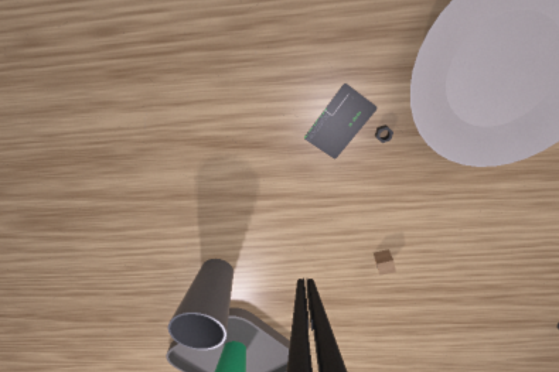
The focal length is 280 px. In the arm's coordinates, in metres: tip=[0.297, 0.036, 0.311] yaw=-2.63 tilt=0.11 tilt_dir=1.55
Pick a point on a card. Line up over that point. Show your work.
Card: at (340, 120)
Going straight down, the gripper lands at: (300, 125)
Offset right in the image ≈ 0.052 m
Offset up in the image ≈ 0.006 m
Image right, in the arm's axes = (cos(yaw), sin(yaw)) = (cos(-2.63), sin(-2.63)) = (-0.872, -0.490)
Image up, in the arm's axes = (-sin(yaw), cos(yaw)) = (0.490, -0.872)
Move = offset right * image right + offset up * image up = 0.052 * (-0.872, -0.490) + 0.006 * (0.490, -0.872) = (-0.042, -0.031) m
Target = tip + move = (0.297, 0.036) + (-0.042, -0.031) = (0.255, 0.005) m
Length of the move = sqrt((-0.042)^2 + (-0.031)^2) = 0.052 m
Lined up before moving (within 0.02 m)? 0.052 >= 0.02, so no
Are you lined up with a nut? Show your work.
Nut: at (387, 137)
Going straight down, the gripper lands at: (300, 125)
Offset right in the image ≈ 0.113 m
Offset up in the image ≈ -0.014 m
Image right, in the arm's axes = (cos(yaw), sin(yaw)) = (cos(-2.63), sin(-2.63)) = (-0.872, -0.490)
Image up, in the arm's axes = (-sin(yaw), cos(yaw)) = (0.490, -0.872)
Move = offset right * image right + offset up * image up = 0.113 * (-0.872, -0.490) + (-0.014) * (0.490, -0.872) = (-0.105, -0.043) m
Target = tip + move = (0.297, 0.036) + (-0.105, -0.043) = (0.192, -0.007) m
Length of the move = sqrt((-0.105)^2 + (-0.043)^2) = 0.113 m
Lined up (within 0.02 m)? 0.113 >= 0.02, so no
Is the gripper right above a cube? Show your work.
Cube: at (384, 262)
Going straight down, the gripper lands at: (300, 125)
Offset right in the image ≈ 0.133 m
Offset up in the image ≈ -0.209 m
Image right, in the arm's axes = (cos(yaw), sin(yaw)) = (cos(-2.63), sin(-2.63)) = (-0.872, -0.490)
Image up, in the arm's axes = (-sin(yaw), cos(yaw)) = (0.490, -0.872)
Move = offset right * image right + offset up * image up = 0.133 * (-0.872, -0.490) + (-0.209) * (0.490, -0.872) = (-0.218, 0.117) m
Target = tip + move = (0.297, 0.036) + (-0.218, 0.117) = (0.079, 0.153) m
Length of the move = sqrt((-0.218)^2 + 0.117^2) = 0.247 m
Lined up (within 0.02 m)? 0.247 >= 0.02, so no
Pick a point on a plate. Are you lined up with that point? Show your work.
Plate: at (520, 57)
Going straight down, the gripper lands at: (300, 125)
Offset right in the image ≈ 0.247 m
Offset up in the image ≈ 0.081 m
Image right, in the arm's axes = (cos(yaw), sin(yaw)) = (cos(-2.63), sin(-2.63)) = (-0.872, -0.490)
Image up, in the arm's axes = (-sin(yaw), cos(yaw)) = (0.490, -0.872)
Move = offset right * image right + offset up * image up = 0.247 * (-0.872, -0.490) + 0.081 * (0.490, -0.872) = (-0.176, -0.192) m
Target = tip + move = (0.297, 0.036) + (-0.176, -0.192) = (0.121, -0.156) m
Length of the move = sqrt((-0.176)^2 + (-0.192)^2) = 0.260 m
Lined up (within 0.02 m)? 0.260 >= 0.02, so no
